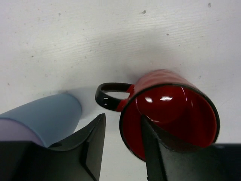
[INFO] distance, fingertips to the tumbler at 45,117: 8.3 cm
